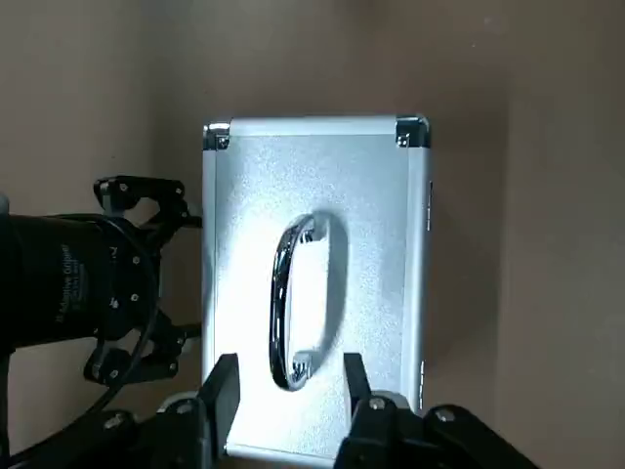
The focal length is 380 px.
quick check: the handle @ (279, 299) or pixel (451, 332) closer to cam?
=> handle @ (279, 299)
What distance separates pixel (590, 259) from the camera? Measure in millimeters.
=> 364
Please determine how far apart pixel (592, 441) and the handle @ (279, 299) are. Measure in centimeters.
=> 37.3
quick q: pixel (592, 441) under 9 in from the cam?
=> no
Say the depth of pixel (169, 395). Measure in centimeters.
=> 45.8
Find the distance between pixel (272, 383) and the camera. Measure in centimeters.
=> 26.7
